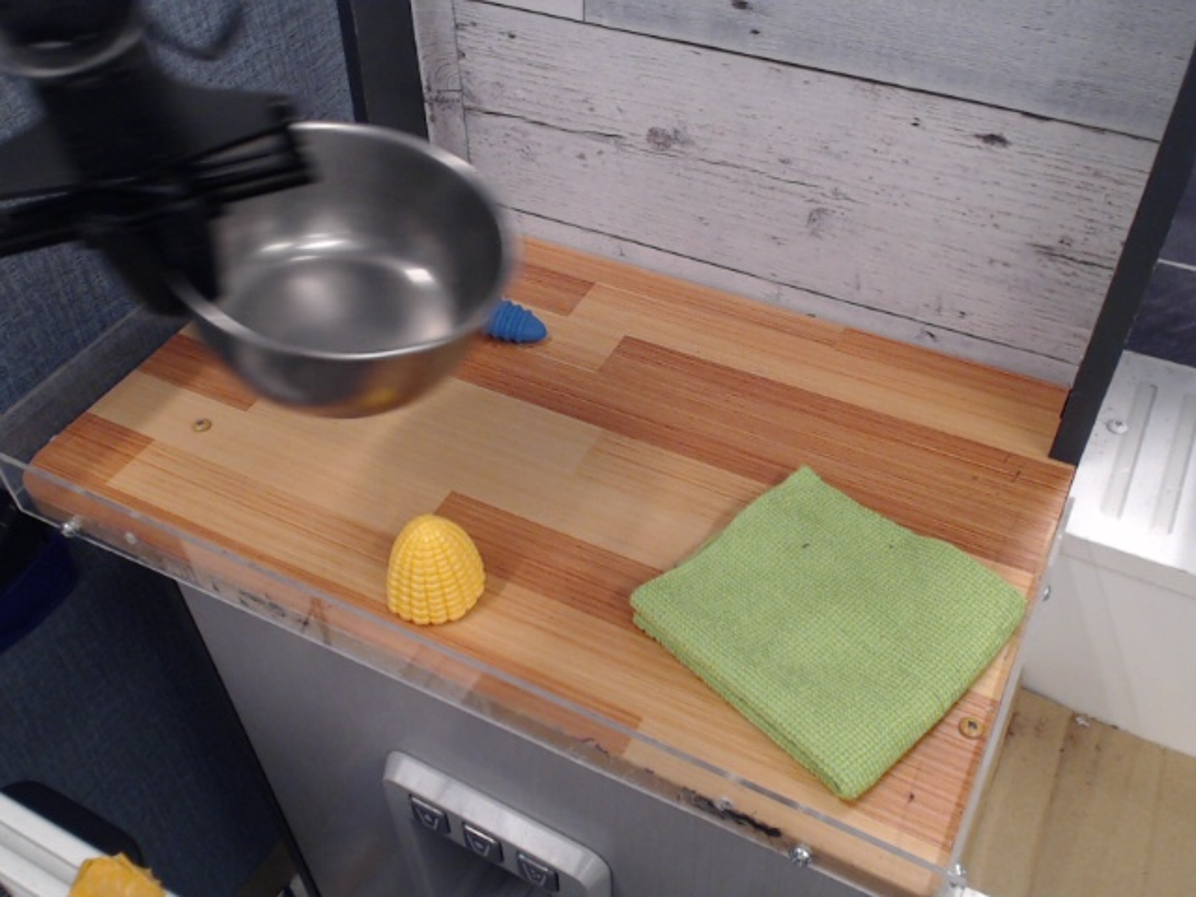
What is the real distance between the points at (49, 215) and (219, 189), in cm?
5.0
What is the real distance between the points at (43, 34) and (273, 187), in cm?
8.7
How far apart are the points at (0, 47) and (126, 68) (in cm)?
3.0
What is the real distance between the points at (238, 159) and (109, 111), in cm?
5.1
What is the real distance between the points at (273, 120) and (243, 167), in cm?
2.2
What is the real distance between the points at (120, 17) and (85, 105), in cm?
2.6
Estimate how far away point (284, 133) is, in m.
0.35
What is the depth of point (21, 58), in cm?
28.8
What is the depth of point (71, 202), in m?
0.35
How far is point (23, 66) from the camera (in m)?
0.29
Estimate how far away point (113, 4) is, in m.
0.29
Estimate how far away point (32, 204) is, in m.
0.35
